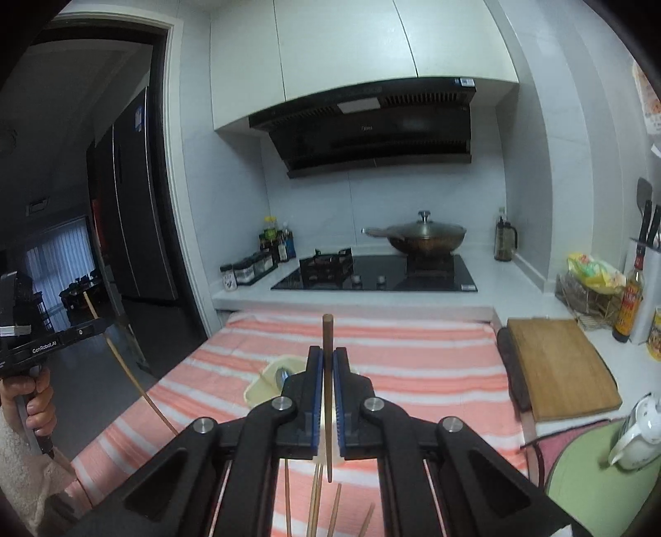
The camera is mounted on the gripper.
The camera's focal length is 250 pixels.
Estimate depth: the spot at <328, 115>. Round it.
88cm
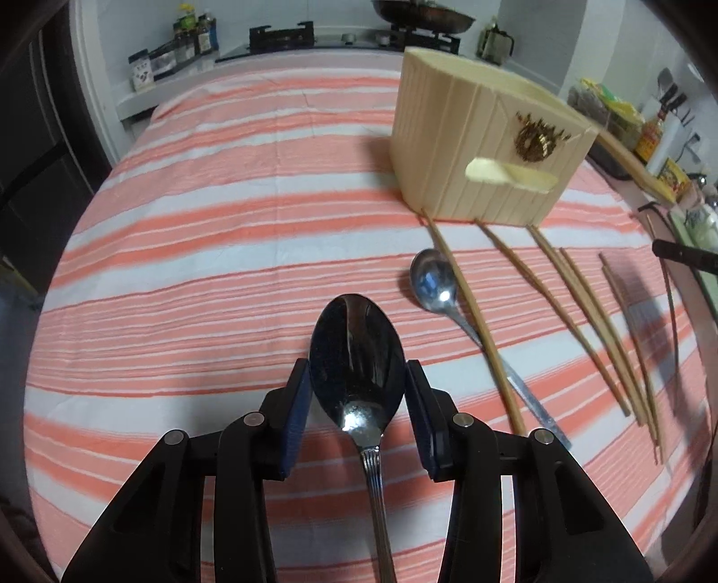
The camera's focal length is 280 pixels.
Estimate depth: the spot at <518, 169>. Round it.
17cm
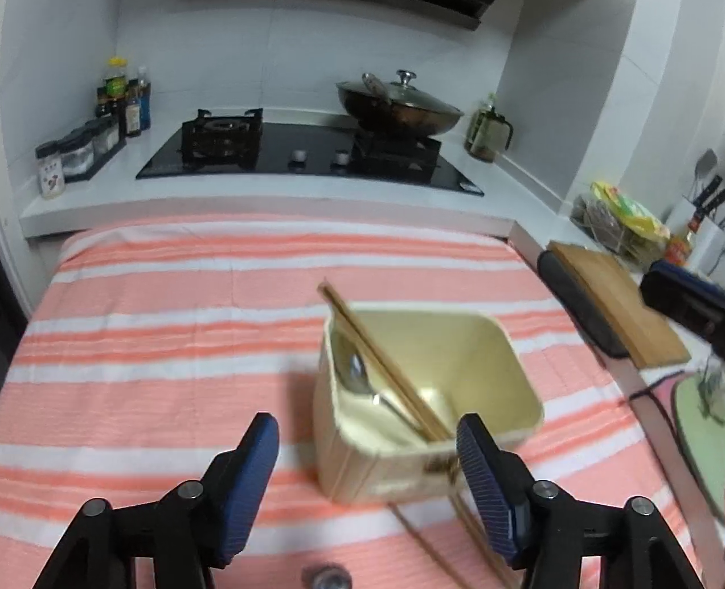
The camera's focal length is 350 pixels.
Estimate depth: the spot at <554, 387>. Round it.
42cm
